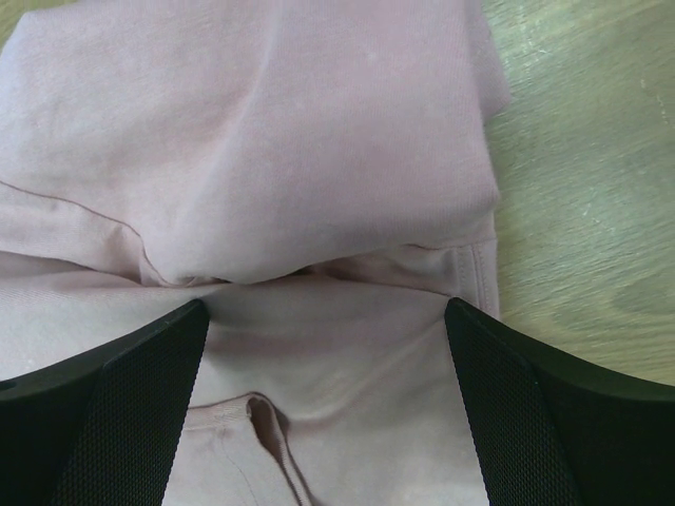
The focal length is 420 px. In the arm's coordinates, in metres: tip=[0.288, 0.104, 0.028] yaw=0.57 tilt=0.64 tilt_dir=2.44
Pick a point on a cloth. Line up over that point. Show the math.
Cloth: at (275, 162)
Going straight down, the gripper lands at: (323, 309)
Offset right in the image: about -0.009 m
Offset up in the image: about 0.052 m
Image right, in the arm's axes = (cos(yaw), sin(yaw)) = (cos(0.57), sin(0.57)) = (0.842, 0.540)
Image up, in the arm's axes = (-sin(yaw), cos(yaw)) = (-0.540, 0.842)
Move = offset right * image right + offset up * image up = -0.009 * (0.842, 0.540) + 0.052 * (-0.540, 0.842) = (-0.036, 0.039) m
Target = tip + move = (0.288, 0.104) + (-0.036, 0.039) = (0.252, 0.143) m
Distance to move = sqrt((-0.036)^2 + 0.039^2) = 0.053 m
Lined up to begin with (within 0.02 m)? 0.053 >= 0.02, so no
